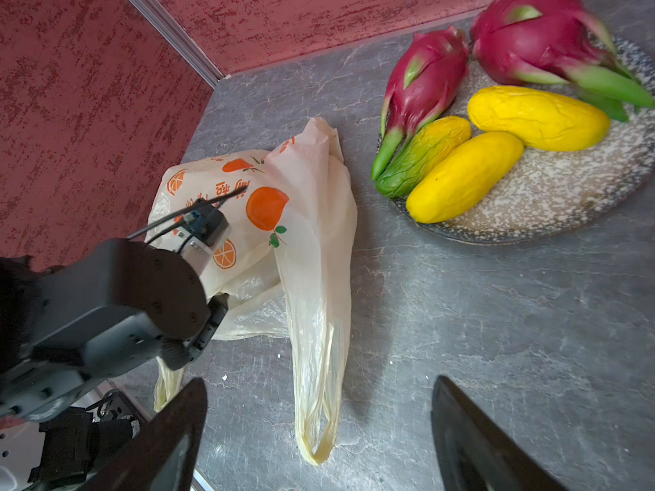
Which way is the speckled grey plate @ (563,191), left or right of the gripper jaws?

right

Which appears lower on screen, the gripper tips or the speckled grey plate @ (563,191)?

the gripper tips

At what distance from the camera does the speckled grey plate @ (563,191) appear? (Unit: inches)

roughly 10.8 inches

